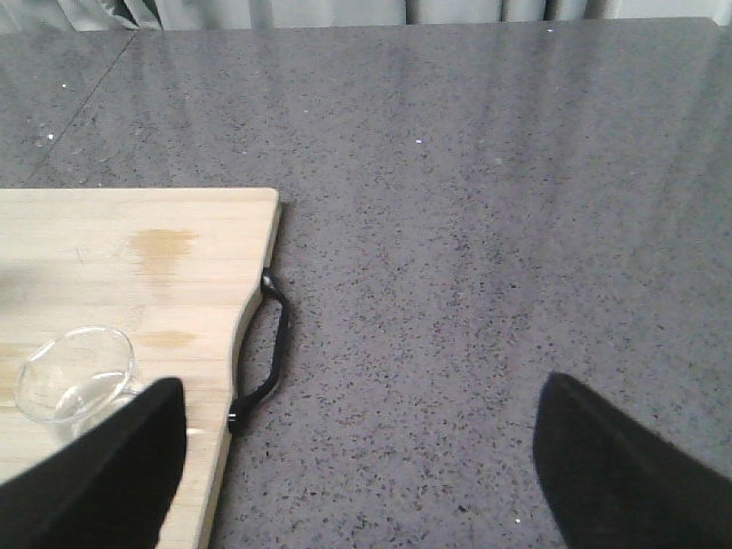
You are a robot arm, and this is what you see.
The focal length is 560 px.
Q1. Which is closer to the camera if you compare the point at (296,451) and the point at (241,336)?
A1. The point at (296,451)

Q2. How far back from the lens is the point at (268,514)?
A2. Approximately 10.6 inches

Q3. Does the point at (128,145) appear deeper in the image than the point at (206,216)? True or false?
A3. True

Q4. In this image, which is closer: the point at (149,175) or the point at (231,212)?
A4. The point at (231,212)

Q5. How far would I have to move to get from the point at (268,514) to the point at (231,212) in a straight line?
A5. Approximately 8.4 inches

Q6. In the actual world, the point at (149,175) is how far from the point at (296,451)?
A6. Approximately 11.2 inches

